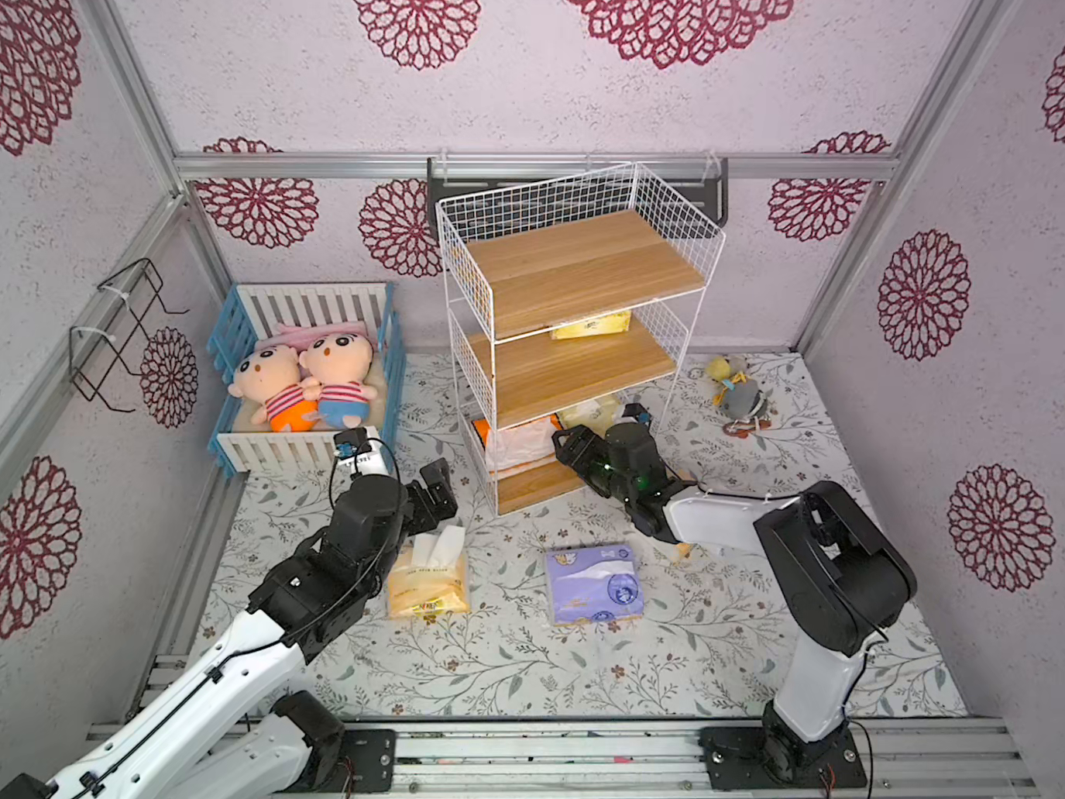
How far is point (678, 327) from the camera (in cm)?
83.6
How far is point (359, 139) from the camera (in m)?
0.93
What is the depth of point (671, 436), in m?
1.11
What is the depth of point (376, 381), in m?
1.05
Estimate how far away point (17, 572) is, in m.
0.67
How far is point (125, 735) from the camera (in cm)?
43.4
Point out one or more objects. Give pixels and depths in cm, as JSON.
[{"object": "plush doll orange shorts", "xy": [272, 378], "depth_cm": 102.0}, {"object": "small grey yellow plush toy", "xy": [740, 398], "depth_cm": 108.6}, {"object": "plush doll blue shorts", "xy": [341, 365], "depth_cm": 100.9}]
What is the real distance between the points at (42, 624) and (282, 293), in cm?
61.6
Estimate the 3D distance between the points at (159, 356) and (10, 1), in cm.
47.6
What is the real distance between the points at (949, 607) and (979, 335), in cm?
41.4
